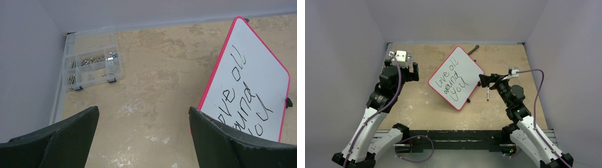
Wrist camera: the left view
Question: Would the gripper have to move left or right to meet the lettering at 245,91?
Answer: right

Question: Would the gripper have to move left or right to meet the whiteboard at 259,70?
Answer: right

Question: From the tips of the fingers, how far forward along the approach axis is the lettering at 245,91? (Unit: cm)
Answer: about 14.7 cm

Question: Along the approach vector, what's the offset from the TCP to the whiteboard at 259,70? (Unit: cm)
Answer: about 21.3 cm

